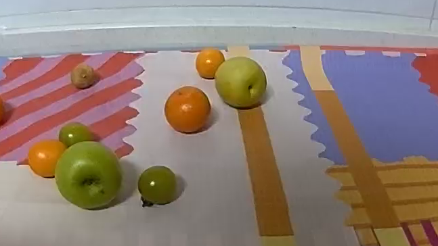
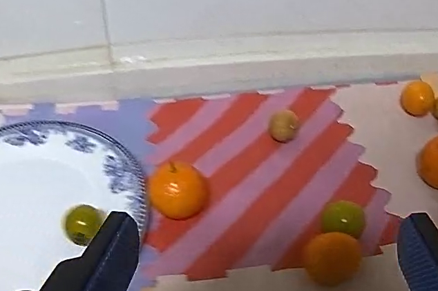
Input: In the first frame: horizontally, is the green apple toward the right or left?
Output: left
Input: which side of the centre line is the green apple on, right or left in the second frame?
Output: right
